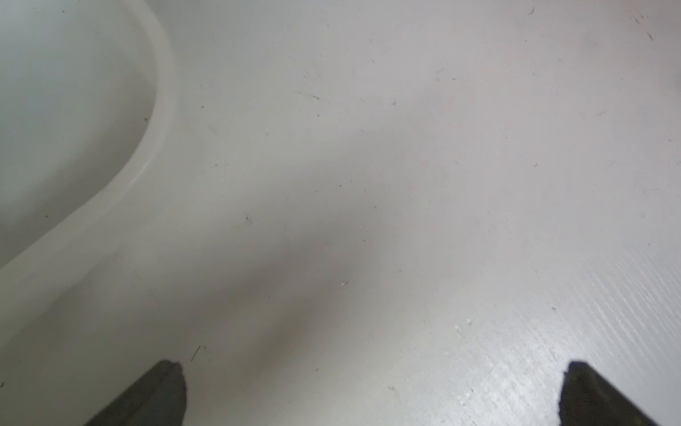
### Let me know the depth of the surface at (197,39).
0.198 meters

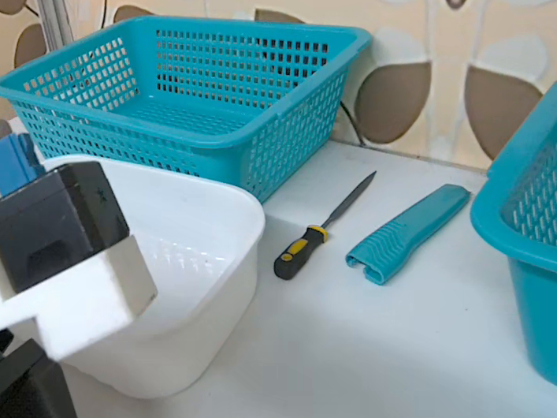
### Let me know the depth of the surface at (472,401).
0.343 meters

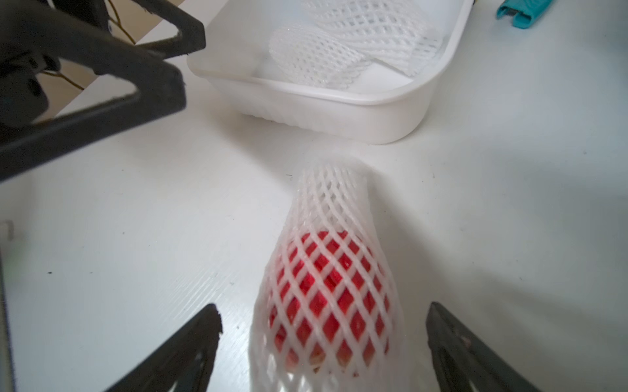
### Let me know the depth of the surface at (106,179).
0.277 meters

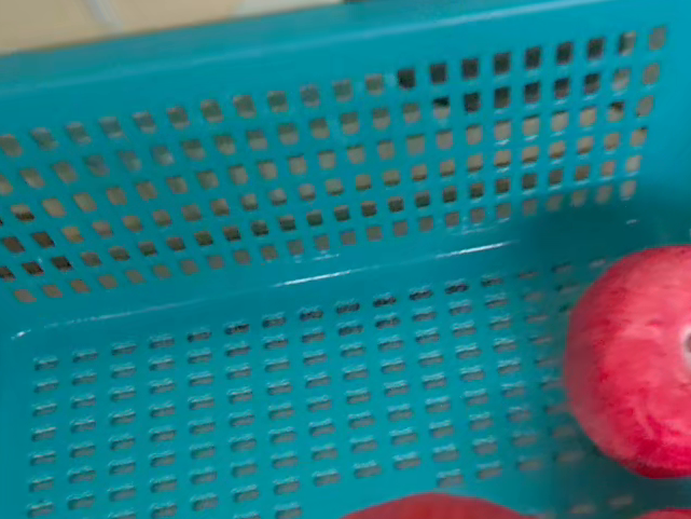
### Let me know the depth of the surface at (493,342).
0.275 meters

